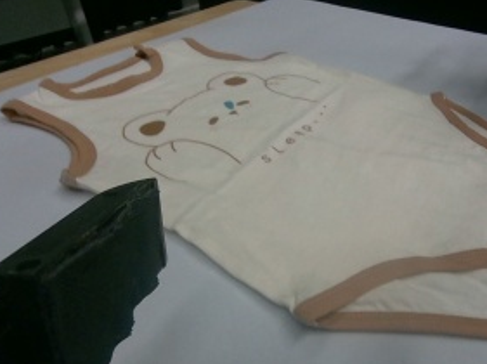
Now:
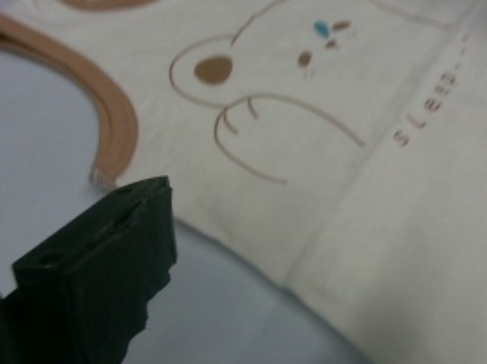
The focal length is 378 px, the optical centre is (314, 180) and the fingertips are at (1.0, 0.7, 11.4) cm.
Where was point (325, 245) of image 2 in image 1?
[201, 208]
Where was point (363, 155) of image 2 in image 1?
[238, 167]
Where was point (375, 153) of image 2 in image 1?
[246, 166]
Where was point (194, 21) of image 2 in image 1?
[145, 103]
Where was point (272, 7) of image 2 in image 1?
[199, 94]
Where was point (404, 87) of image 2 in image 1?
[275, 133]
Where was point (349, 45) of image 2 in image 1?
[245, 113]
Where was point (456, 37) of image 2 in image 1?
[318, 106]
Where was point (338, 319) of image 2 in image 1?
[204, 244]
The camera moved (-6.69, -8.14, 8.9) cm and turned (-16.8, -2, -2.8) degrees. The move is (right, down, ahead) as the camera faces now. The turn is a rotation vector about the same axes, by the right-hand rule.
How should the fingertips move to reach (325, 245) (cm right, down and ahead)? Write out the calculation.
Match in image 1: (201, 208)
Lens distortion: small
Without the rotation = (201, 208) rotated by (16.8, 2, 2.8) degrees = (214, 91)
Parallax in y = 91 − 245 = -154 px
Pixels from centre = 91 − 180 = -89 px
Depth = (focal length × move down − pixels from centre × move ahead) / parallax = (378 × (-8.14) − (-89) × 8.9) / (-154) = (-3076.92 − (-792.1)) / (-154) = -2284.82 / (-154) = 14.8 cm
Right of the camera = (x − centre x) × depth / focal length = (325 − 314) × 14.8 / 378 = 0.4 cm
Down from the camera = (y − centre y) × depth / focal length = (245 − 180) × 14.8 / 378 = 2.5 cm
Offset = (right, down, depth) − fingertips = (0.4, 2.5, 14.8) − (1.0, 0.7, 11.4) = (-0.6, 1.8, 3.4) cm
Between the fingers? no
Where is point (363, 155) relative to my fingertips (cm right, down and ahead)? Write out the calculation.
Match in image 1: (238, 167)
Lens distortion: small
Without the rotation = (238, 167) rotated by (16.8, 2, 2.8) degrees = (251, 48)
Parallax in x = 251 − 363 = -112 px
Pixels from centre = 251 − 314 = -63 px
Depth = (focal length × move right − pixels from centre × move ahead) / parallax = (378 × (-6.69) − (-63) × 8.9) / (-112) = (-2528.82 − (-560.7)) / (-112) = -1968.12 / (-112) = 17.6 cm
Right of the camera = (x − centre x) × depth / focal length = (363 − 314) × 17.6 / 378 = 2.3 cm
Down from the camera = (y − centre y) × depth / focal length = (155 − 180) × 17.6 / 378 = -1.2 cm
Offset = (right, down, depth) − fingertips = (2.3, -1.2, 17.6) − (1.0, 0.7, 11.4) = (1.3, -1.9, 6.2) cm
Between the fingers? no
